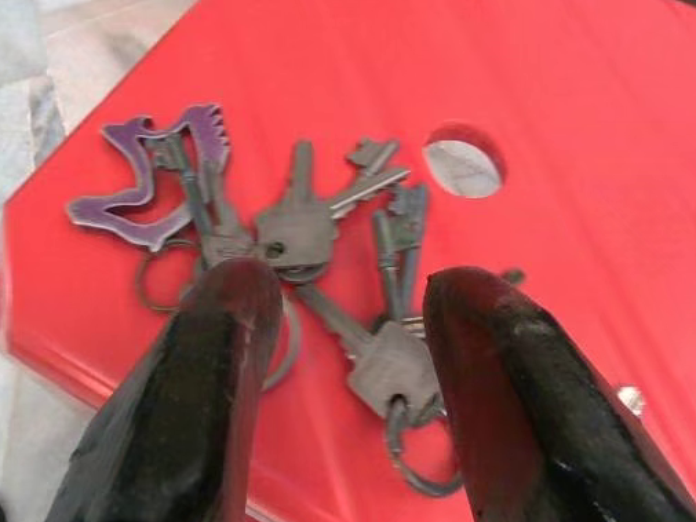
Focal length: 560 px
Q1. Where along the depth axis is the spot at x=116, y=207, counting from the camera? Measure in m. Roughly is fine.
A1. about 0.18 m

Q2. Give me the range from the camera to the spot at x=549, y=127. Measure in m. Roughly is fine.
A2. about 0.21 m

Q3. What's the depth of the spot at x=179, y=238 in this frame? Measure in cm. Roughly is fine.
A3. about 17 cm

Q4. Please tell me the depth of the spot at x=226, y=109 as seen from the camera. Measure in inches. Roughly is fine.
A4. about 8 in

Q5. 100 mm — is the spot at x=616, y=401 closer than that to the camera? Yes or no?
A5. yes

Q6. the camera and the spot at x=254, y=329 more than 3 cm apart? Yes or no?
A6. yes

